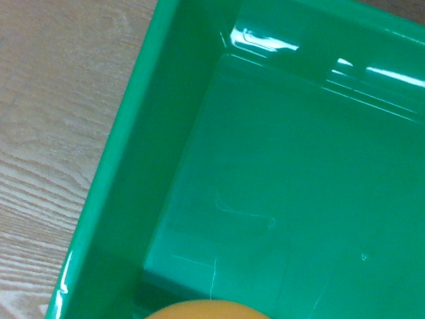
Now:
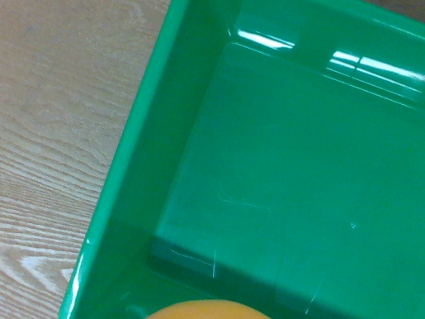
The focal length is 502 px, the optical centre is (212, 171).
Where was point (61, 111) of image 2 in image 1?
[38, 130]
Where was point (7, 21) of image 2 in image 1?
out of view
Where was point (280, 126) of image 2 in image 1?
[281, 146]
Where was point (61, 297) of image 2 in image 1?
out of view
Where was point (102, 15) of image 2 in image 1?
[83, 23]
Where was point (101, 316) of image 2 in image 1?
out of view
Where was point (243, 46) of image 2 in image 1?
[240, 58]
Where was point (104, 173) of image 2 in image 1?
[86, 199]
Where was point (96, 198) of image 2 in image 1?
[77, 226]
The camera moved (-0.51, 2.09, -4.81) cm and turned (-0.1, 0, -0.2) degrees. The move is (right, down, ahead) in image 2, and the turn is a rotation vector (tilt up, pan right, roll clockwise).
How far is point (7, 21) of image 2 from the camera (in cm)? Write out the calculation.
Same point in image 1: out of view, so can't triangulate
Estimated depth ≈ 48.0 cm
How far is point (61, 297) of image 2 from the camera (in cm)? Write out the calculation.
Same point in image 1: out of view, so can't triangulate
Estimated depth ≈ 50.5 cm
